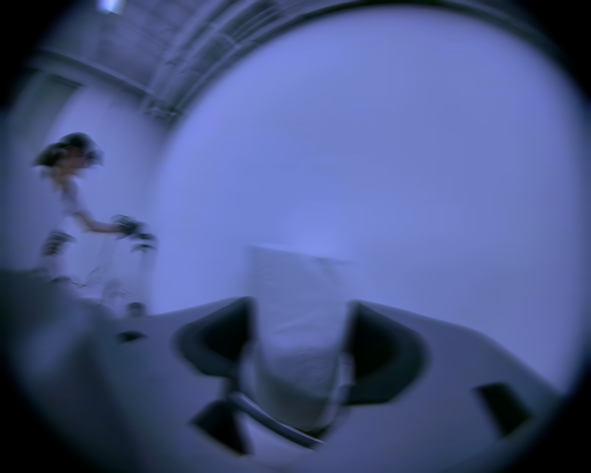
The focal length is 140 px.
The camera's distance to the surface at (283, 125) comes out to 219 millimeters.
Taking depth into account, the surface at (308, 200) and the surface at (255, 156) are 152 millimeters apart.
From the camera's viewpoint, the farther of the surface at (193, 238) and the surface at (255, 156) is the surface at (193, 238).
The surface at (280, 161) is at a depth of 208 millimeters.
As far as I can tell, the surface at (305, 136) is 193 millimeters from the camera.
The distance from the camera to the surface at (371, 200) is 140 millimeters.
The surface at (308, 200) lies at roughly 176 millimeters from the camera.
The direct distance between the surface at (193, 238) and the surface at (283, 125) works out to 334 millimeters.
